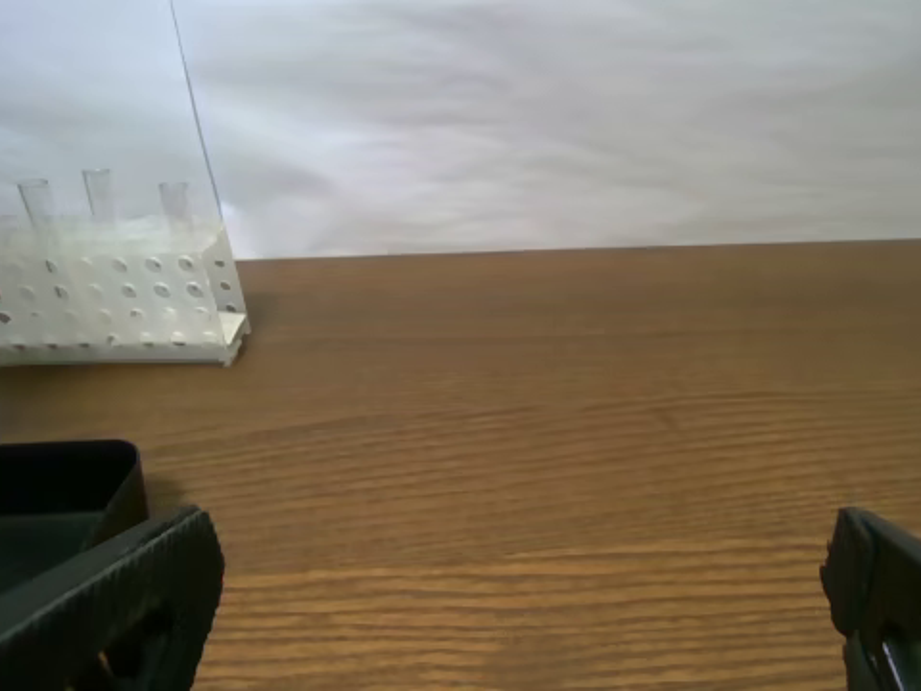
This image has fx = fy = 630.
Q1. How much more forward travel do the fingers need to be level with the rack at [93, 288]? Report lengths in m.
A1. 0.288

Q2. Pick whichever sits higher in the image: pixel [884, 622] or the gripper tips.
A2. the gripper tips

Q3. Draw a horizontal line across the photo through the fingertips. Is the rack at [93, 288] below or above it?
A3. above

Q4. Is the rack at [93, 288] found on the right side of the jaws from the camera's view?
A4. no

